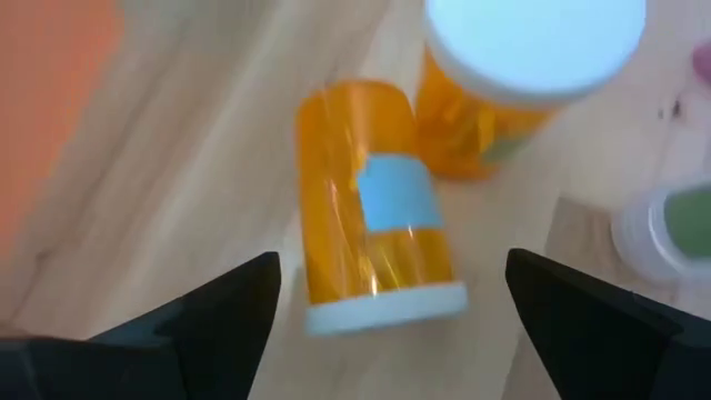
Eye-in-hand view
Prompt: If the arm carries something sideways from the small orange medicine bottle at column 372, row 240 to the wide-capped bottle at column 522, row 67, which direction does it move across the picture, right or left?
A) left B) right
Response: B

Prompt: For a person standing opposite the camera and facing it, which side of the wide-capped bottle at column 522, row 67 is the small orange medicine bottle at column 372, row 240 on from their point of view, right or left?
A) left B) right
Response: B

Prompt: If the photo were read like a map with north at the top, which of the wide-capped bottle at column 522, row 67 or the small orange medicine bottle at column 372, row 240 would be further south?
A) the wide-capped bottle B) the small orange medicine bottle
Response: B

